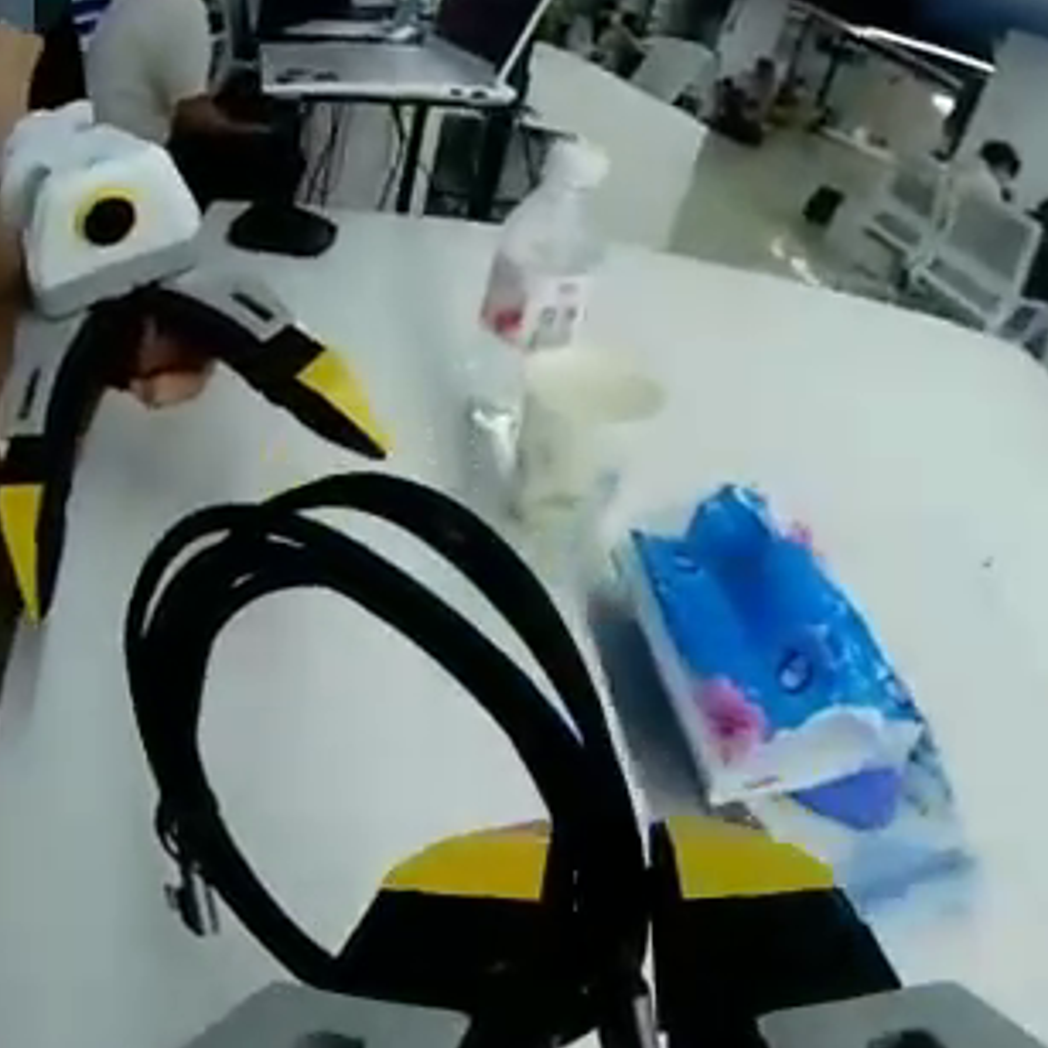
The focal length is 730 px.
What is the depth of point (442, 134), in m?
1.73
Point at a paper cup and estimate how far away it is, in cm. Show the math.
Pixel: (605, 394)
Opposite edges: (576, 528), (599, 349)
Apparent size = sqrt((599 - 576)^2 + (528 - 349)^2) = 180 px
True size ≈ 9.3 cm
Depth = focal length * true size / apparent size = 730 * 9.3 / 180 = 37.7 cm
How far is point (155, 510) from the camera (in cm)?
31.4
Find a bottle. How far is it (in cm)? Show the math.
Pixel: (551, 247)
Opposite edges: (494, 271), (585, 302)
Apparent size = sqrt((585 - 494)^2 + (302 - 271)^2) = 96 px
True size ≈ 5.2 cm
Depth = focal length * true size / apparent size = 730 * 5.2 / 96 = 39.5 cm
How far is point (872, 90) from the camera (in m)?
4.37
